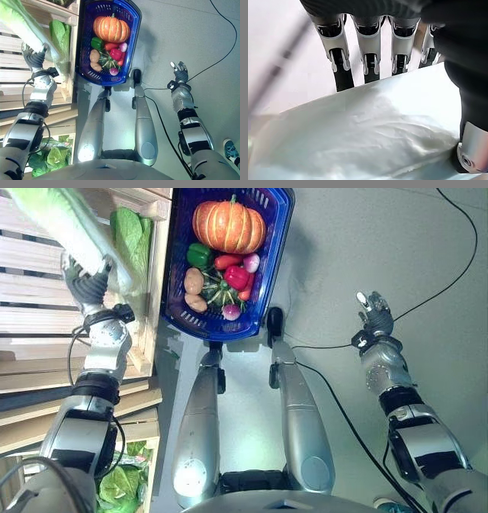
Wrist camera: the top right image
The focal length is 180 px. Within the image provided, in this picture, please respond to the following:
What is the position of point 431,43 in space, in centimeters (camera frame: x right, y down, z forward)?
(4.7, -3.4, 13.5)

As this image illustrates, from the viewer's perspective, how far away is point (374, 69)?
163 mm

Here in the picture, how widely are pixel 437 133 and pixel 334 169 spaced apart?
0.06 meters

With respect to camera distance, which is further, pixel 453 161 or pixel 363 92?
pixel 363 92

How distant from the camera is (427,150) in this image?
0.10 meters

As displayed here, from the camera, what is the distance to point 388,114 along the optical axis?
0.11 metres

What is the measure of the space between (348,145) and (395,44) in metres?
0.08

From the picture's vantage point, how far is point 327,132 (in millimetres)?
113

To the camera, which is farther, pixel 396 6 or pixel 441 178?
pixel 441 178

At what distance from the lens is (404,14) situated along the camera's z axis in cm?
8.6

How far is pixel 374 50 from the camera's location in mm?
150

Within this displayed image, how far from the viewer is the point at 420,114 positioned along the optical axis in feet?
0.36

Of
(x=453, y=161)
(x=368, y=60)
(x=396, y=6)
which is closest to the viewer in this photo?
(x=396, y=6)

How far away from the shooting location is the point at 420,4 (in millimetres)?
57

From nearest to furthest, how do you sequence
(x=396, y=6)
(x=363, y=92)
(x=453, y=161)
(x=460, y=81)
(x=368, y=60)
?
1. (x=460, y=81)
2. (x=396, y=6)
3. (x=453, y=161)
4. (x=363, y=92)
5. (x=368, y=60)

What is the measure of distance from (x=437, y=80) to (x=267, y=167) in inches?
4.68

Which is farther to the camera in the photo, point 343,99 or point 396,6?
point 343,99

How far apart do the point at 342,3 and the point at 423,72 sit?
0.08 metres

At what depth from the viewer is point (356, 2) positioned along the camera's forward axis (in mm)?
77

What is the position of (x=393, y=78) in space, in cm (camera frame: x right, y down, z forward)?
(1.8, -0.8, 13.0)

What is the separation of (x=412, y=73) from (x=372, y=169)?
0.07 metres

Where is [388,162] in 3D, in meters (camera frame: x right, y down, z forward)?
(0.011, 0.041, 0.101)

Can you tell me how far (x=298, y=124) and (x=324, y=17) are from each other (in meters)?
0.07
